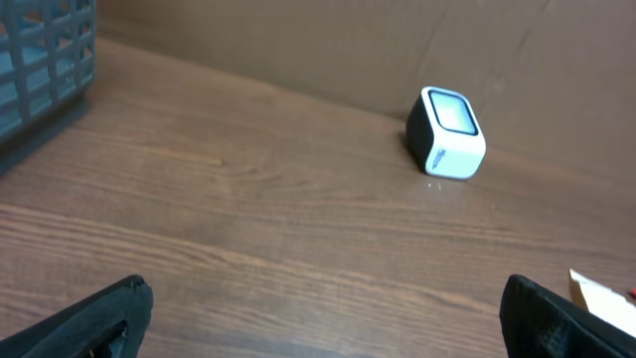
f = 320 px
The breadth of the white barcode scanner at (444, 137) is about 4.5 inches.
